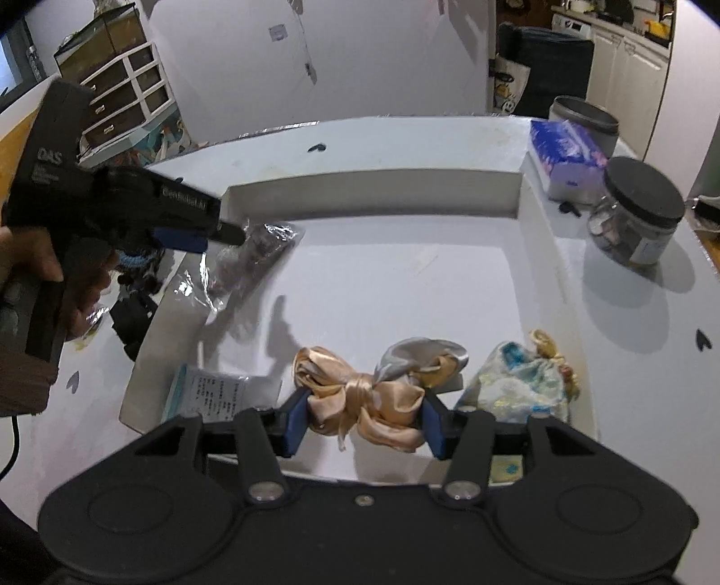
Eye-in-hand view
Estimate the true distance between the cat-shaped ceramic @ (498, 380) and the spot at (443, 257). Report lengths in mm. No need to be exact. Not in frame.
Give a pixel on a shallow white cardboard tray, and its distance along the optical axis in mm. (518, 194), 300 millimeters
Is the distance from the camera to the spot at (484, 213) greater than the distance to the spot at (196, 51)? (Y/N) N.
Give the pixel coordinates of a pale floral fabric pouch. (518, 383)
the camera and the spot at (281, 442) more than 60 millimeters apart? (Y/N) Y.
